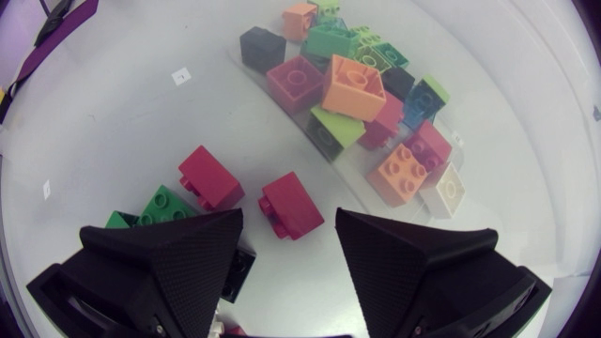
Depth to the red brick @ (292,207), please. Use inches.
Around 4.1 in.
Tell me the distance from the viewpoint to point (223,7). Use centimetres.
It's about 20.9 cm away.
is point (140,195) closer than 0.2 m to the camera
yep
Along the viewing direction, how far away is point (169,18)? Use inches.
Point (169,18) sits about 7.7 in away.
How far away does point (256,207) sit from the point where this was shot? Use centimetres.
13.3 cm from the camera.
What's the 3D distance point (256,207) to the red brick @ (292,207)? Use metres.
Around 0.037 m, point to point.
